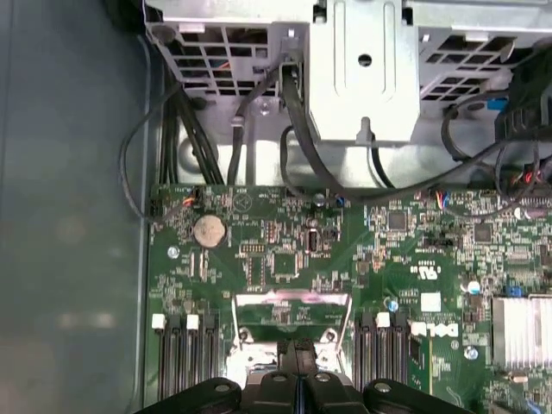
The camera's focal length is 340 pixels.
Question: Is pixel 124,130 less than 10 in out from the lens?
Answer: yes

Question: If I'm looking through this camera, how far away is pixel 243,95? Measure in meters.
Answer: That's 0.234 m.

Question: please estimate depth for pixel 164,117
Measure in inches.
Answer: 9.5 in or so.

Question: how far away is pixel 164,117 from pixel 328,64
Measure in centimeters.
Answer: Straight line: 13.7 cm.

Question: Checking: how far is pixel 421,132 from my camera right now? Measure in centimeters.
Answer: Somewhere near 24.3 cm.

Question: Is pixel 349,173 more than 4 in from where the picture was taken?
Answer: yes

